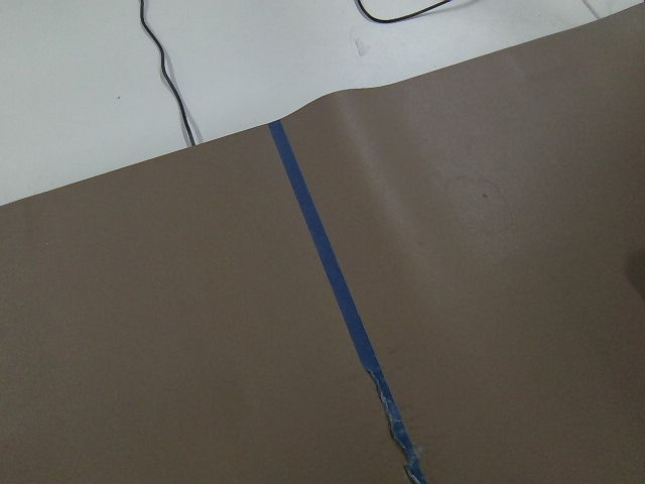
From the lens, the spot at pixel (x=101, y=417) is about 11.2 inches away.
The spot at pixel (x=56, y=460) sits 10.9 inches from the camera.
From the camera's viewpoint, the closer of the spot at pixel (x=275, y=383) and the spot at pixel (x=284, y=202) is the spot at pixel (x=275, y=383).
